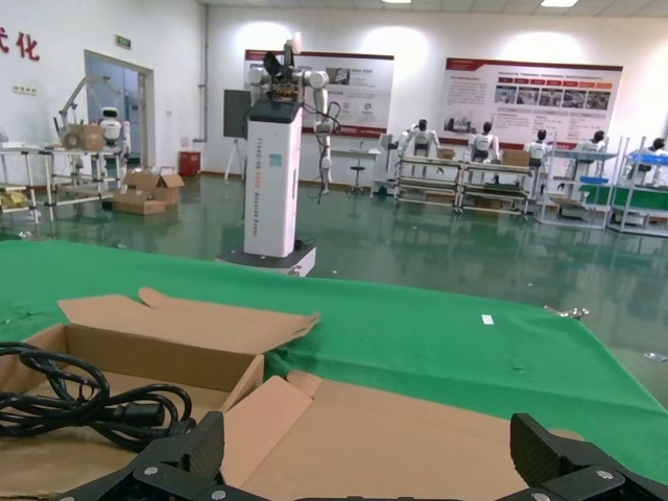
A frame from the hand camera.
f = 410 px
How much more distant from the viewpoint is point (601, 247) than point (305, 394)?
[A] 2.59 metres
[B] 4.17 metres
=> [B] 4.17 metres
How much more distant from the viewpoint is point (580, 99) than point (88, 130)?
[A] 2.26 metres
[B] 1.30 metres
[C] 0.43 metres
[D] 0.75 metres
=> [B] 1.30 metres
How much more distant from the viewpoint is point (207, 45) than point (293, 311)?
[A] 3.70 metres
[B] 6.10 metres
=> [B] 6.10 metres
